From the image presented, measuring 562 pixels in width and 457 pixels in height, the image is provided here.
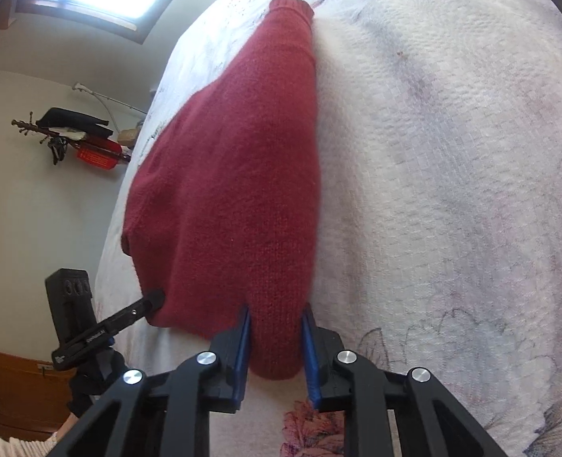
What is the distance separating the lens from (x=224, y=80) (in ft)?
0.550

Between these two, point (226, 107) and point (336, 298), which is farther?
point (226, 107)

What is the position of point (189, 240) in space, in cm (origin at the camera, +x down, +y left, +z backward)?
(0.8, 6.7, -17.3)

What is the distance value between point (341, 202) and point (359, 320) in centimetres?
6.2

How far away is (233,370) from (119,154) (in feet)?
8.420

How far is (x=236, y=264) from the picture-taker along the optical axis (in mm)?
132

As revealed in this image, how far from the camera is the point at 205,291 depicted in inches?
6.32

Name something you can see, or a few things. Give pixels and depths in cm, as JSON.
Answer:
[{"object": "bed", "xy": [456, 175], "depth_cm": 8.7}]

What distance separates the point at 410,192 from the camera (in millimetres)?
104

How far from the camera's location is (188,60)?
0.766m

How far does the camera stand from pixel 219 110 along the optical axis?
0.162 m

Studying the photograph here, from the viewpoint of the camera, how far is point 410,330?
0.295 feet

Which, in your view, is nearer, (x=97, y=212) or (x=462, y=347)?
(x=462, y=347)

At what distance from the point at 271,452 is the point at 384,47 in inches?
11.55

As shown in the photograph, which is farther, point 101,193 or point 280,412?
point 101,193

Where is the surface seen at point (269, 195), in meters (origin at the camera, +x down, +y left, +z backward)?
(-0.016, 0.005, -0.122)

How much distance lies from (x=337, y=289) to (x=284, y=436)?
0.107 m

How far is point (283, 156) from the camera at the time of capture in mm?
124
